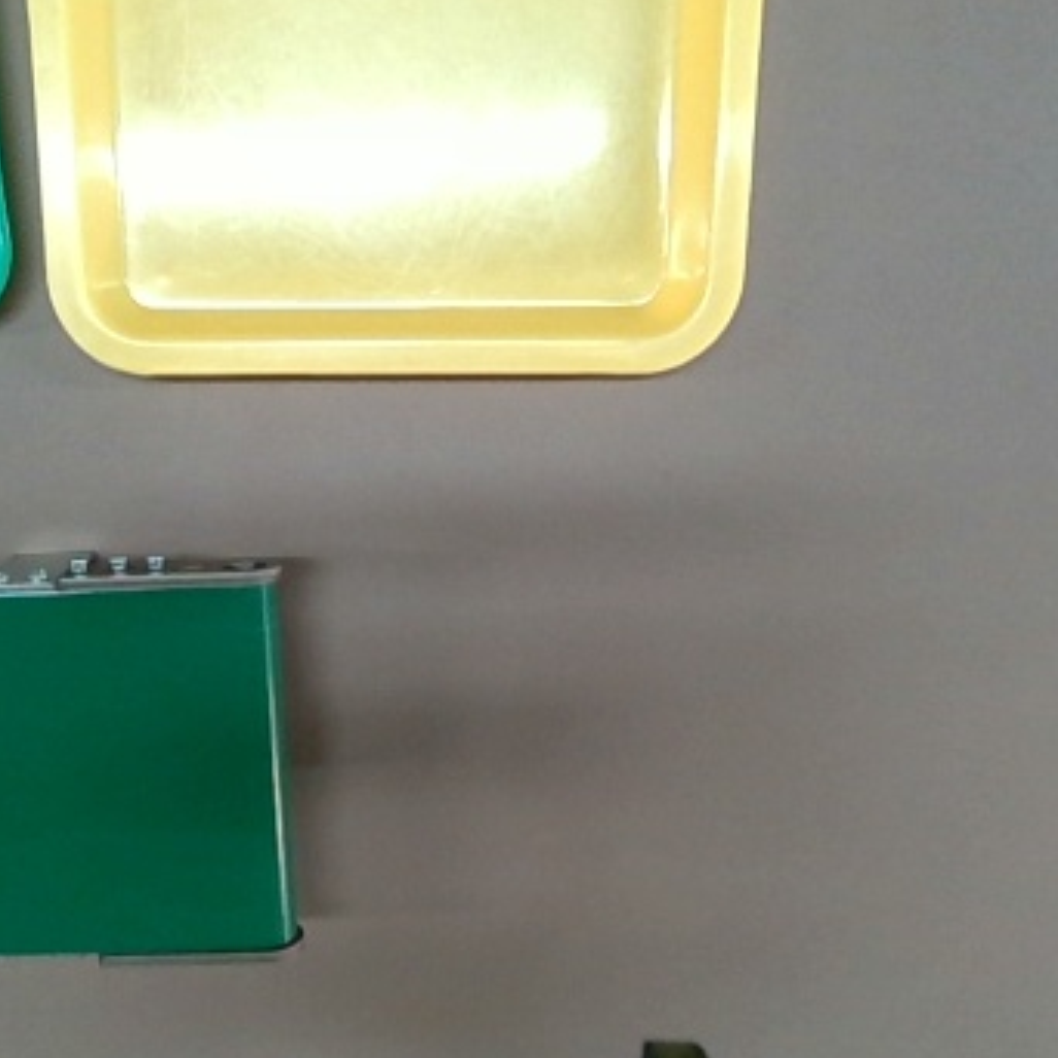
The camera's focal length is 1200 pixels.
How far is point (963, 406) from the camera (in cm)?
48.9
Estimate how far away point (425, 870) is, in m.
0.547
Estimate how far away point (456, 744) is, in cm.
53.0
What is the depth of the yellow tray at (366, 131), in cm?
44.7
